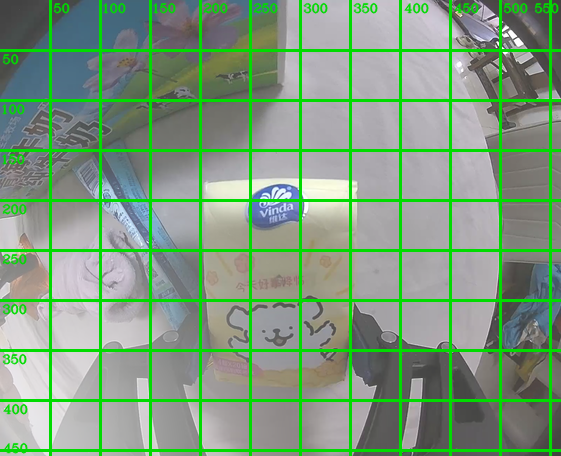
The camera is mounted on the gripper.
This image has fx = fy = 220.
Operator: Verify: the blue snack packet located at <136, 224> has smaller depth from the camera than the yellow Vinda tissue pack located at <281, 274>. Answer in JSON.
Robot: {"answer": false}
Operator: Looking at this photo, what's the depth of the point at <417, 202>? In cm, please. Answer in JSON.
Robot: {"answer_cm": 11.9}
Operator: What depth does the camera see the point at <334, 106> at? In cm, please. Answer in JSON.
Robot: {"answer_cm": 11.3}
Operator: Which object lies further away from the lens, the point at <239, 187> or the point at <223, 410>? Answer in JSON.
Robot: {"answer": "point at <223, 410>"}
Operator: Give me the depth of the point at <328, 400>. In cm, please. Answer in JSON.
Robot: {"answer_cm": 13.2}
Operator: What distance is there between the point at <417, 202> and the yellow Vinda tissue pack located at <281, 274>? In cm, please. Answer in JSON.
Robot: {"answer_cm": 10.5}
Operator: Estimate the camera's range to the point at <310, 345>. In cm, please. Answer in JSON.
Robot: {"answer_cm": 7.8}
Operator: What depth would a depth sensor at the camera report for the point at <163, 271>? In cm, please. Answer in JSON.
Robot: {"answer_cm": 11.1}
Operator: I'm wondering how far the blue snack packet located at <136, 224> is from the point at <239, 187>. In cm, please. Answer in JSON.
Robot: {"answer_cm": 8.0}
